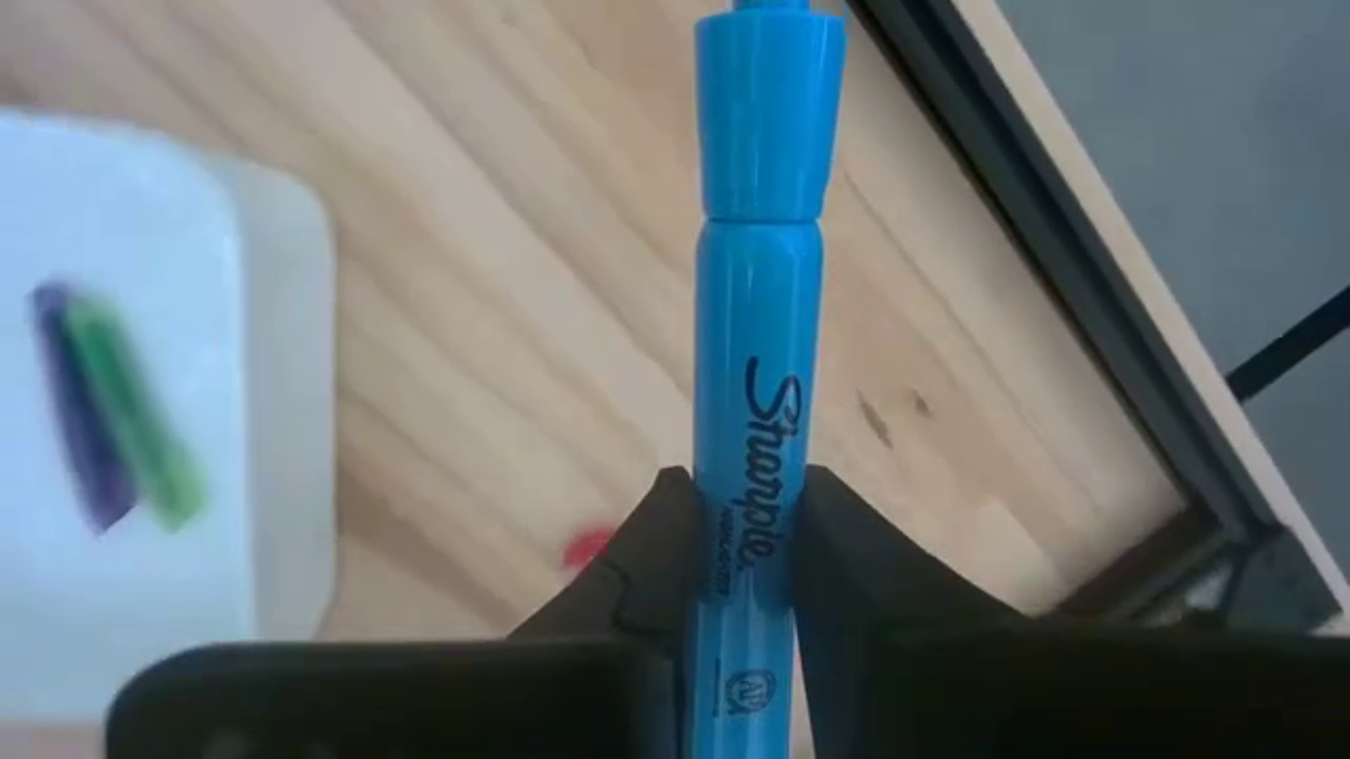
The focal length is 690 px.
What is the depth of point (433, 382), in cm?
25.9
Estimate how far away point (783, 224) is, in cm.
8.8
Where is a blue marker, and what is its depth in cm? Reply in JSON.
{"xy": [770, 45], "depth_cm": 8.2}
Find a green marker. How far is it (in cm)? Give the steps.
Pixel: (152, 452)
Opposite edges: (74, 300), (187, 520)
Size in the image = √((187 - 74)² + (520 - 300)²) = 247 px
Actual size ≈ 8.6 cm
Depth = focal length × actual size / size in the image = 690 × 8.6 / 247 = 24.0 cm
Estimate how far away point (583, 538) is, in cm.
28.3
